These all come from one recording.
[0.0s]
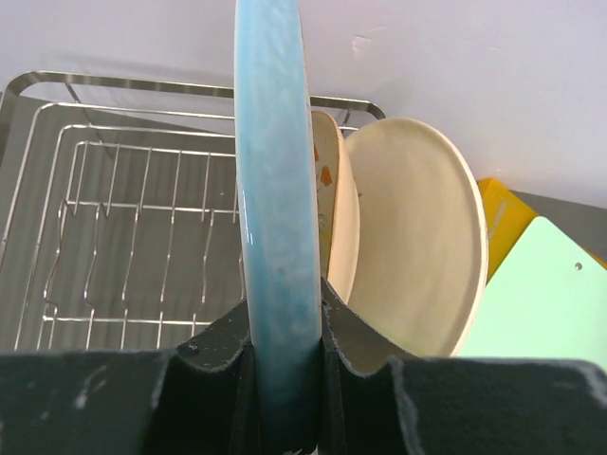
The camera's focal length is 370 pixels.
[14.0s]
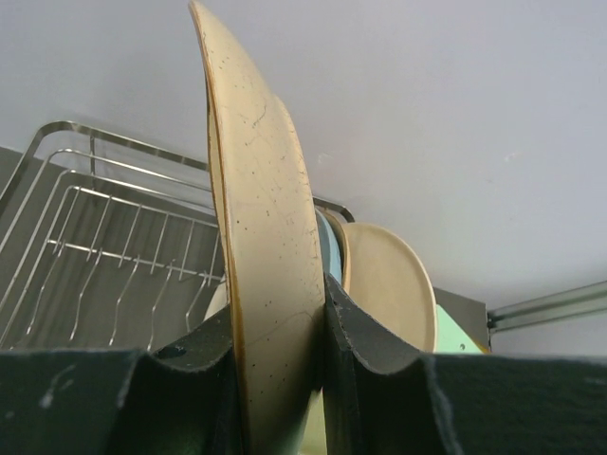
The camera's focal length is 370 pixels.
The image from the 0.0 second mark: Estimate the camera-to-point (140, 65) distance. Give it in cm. Along the camera's viewing axis, point (140, 65) is 31.8cm out.
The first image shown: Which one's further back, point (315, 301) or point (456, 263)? In terms of distance to the camera, between point (315, 301) and point (456, 263) the larger belongs to point (456, 263).
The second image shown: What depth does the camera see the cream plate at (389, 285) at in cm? The cream plate at (389, 285) lies at roughly 31.0cm from the camera.
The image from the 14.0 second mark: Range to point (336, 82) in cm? Point (336, 82) appears at a camera distance of 26.6cm.
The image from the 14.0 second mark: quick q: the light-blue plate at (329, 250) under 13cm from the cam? no
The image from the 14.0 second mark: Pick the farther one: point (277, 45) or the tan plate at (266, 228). Between point (277, 45) and the tan plate at (266, 228), the greater distance from the camera belongs to point (277, 45).
